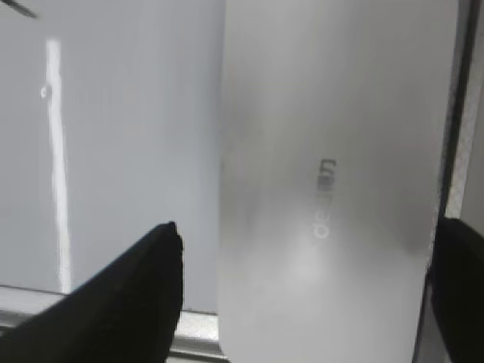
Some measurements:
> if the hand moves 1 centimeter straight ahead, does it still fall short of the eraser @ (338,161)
yes
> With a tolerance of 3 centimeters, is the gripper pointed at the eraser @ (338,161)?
yes
